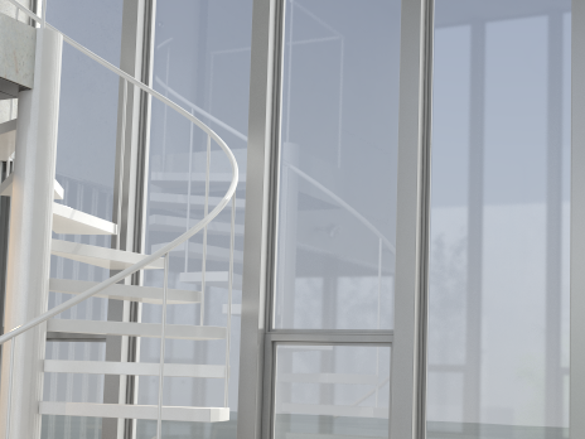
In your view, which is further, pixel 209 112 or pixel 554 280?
pixel 209 112

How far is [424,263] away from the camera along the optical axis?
19.4ft

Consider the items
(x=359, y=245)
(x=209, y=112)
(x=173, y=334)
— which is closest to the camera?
(x=173, y=334)

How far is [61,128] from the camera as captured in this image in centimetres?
715

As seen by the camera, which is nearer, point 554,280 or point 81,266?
point 554,280

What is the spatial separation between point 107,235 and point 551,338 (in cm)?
280

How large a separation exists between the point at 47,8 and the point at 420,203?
299 cm

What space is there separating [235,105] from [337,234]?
1.04 metres

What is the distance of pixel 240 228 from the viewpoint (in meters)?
6.45

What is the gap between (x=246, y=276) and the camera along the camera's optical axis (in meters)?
6.26

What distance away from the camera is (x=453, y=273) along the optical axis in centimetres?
584

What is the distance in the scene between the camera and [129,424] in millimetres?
6581

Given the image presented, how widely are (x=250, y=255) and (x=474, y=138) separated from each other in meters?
1.39

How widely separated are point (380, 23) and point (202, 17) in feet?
3.84

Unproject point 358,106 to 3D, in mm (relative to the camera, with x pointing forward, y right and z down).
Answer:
(6228, 365, -623)

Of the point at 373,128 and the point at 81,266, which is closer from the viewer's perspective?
the point at 373,128

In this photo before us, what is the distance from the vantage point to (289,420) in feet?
20.1

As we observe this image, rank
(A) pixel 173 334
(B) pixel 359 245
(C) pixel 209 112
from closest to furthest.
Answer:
1. (A) pixel 173 334
2. (B) pixel 359 245
3. (C) pixel 209 112

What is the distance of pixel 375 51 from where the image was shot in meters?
6.23

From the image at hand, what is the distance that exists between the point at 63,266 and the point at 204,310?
1079 mm

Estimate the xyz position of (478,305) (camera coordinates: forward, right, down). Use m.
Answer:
(5.75, 0.96, 0.44)

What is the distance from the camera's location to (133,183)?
6740mm

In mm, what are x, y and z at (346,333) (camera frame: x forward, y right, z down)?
(6021, 289, 617)
